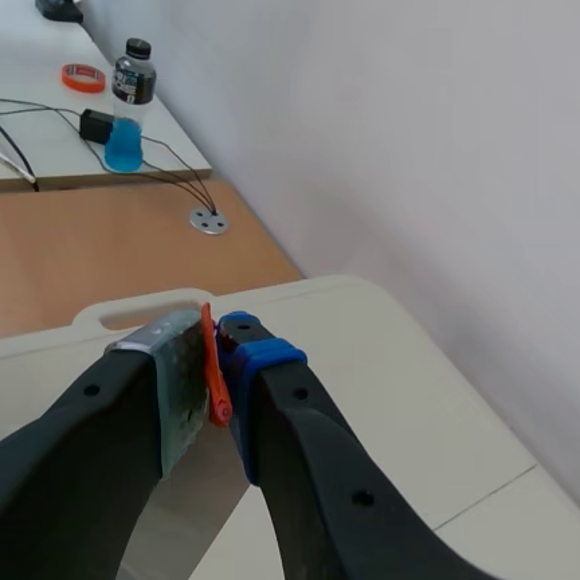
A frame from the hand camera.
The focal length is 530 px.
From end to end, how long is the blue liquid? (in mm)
91 mm.
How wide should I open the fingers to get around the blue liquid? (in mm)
60 mm.
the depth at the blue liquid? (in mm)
945 mm.
